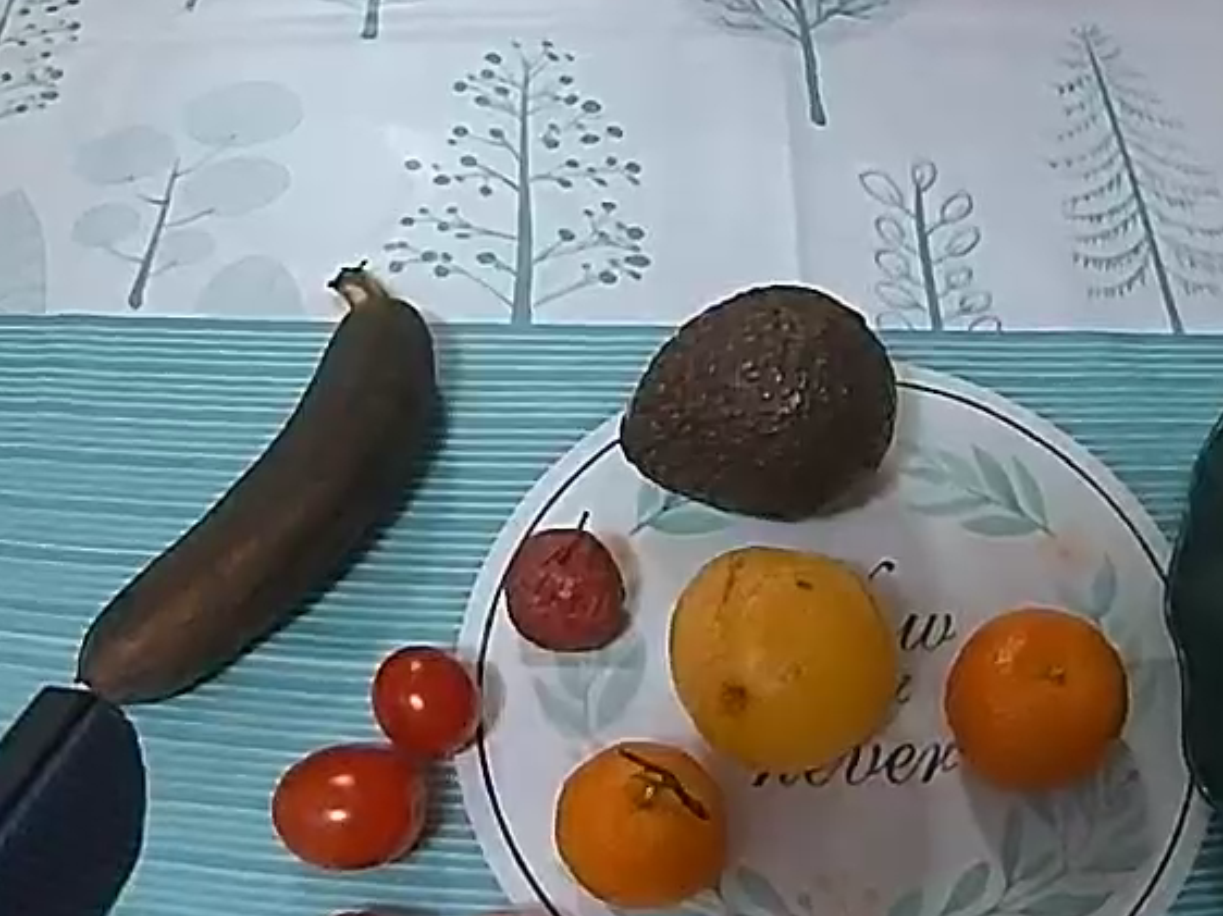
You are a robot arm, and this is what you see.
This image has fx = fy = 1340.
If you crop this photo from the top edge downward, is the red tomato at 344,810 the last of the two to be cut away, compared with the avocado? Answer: yes
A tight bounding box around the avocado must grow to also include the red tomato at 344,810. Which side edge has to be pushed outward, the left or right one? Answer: left
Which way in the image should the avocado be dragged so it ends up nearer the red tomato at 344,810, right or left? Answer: left
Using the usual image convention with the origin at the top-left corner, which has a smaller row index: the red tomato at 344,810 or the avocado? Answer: the avocado
